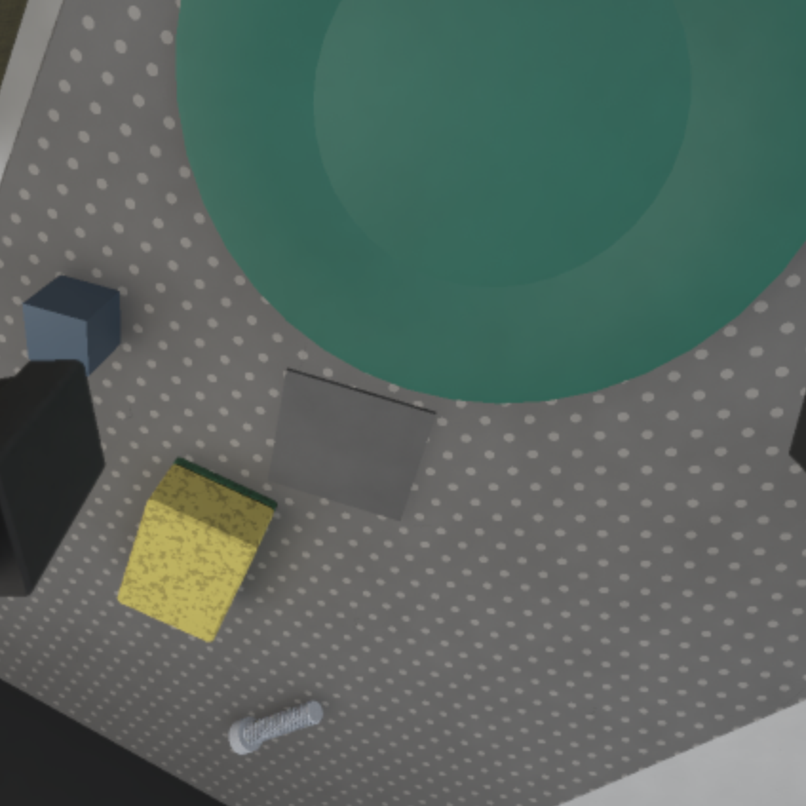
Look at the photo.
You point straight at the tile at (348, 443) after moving 1.9 cm to the left and 16.2 cm down.
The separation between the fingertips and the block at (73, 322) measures 29.9 cm.
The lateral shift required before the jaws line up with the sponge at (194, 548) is 10.8 cm to the left.
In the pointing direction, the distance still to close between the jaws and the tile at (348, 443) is 25.5 cm.
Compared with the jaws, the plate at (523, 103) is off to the right.
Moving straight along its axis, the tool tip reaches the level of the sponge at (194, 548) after 24.4 cm.
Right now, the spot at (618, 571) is 35.5 cm from the gripper tips.
